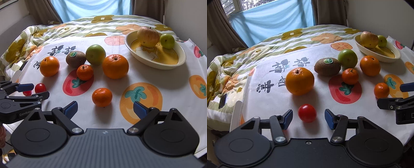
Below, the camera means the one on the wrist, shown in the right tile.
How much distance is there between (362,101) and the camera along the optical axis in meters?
0.176

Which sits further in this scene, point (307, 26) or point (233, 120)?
point (307, 26)

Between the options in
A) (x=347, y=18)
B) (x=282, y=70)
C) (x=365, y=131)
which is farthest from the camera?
(x=347, y=18)

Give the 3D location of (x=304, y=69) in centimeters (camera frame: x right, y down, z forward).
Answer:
(-0.8, -4.1, 19.3)

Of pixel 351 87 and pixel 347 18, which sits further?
pixel 347 18

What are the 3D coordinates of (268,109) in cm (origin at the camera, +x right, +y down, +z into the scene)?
(-9.1, 4.5, 19.9)

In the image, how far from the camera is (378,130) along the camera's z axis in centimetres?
6.2

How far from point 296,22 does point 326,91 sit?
155.1 centimetres

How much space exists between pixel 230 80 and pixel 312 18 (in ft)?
4.897

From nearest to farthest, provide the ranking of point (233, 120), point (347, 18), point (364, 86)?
point (233, 120) → point (364, 86) → point (347, 18)

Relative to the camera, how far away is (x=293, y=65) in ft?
0.947

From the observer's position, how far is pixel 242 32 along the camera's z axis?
1085mm

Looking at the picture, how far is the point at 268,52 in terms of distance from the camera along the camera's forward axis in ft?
2.764

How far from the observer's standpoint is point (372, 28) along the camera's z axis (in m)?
0.793

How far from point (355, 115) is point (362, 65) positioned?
12.5 centimetres

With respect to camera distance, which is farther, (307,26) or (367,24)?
(307,26)

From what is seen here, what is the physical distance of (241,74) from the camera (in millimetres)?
702

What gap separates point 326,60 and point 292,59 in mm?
142

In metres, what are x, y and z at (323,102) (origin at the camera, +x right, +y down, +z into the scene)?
(0.029, 0.026, 0.191)

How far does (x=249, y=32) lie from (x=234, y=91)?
1179mm

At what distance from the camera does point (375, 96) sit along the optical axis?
16.8cm

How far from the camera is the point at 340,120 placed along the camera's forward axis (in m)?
0.091

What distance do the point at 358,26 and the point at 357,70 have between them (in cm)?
128.6
